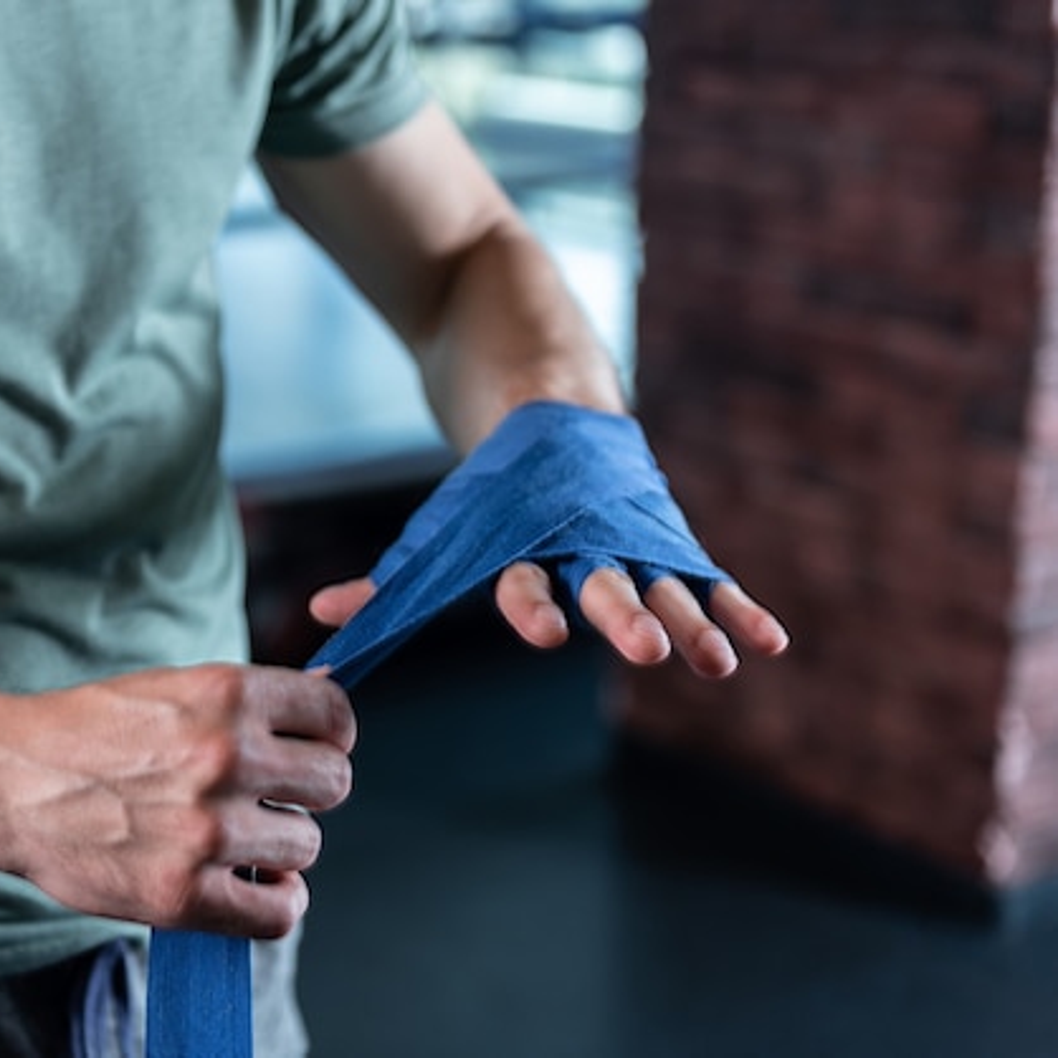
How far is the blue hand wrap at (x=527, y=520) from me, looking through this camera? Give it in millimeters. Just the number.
1070
